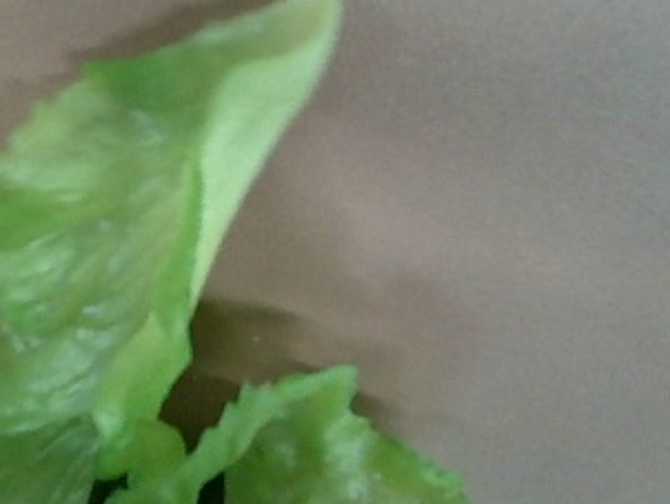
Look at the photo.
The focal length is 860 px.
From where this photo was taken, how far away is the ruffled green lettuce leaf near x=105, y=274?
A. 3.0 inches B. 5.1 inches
B
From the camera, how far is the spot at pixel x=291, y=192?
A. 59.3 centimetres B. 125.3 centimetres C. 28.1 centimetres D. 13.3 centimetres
D
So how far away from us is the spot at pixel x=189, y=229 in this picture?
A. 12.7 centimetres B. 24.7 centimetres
A
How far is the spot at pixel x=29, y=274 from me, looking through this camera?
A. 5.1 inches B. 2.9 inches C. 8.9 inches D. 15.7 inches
A
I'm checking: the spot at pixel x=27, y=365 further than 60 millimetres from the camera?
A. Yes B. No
A
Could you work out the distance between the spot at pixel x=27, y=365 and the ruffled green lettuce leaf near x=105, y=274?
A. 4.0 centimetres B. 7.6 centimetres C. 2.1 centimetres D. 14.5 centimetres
C
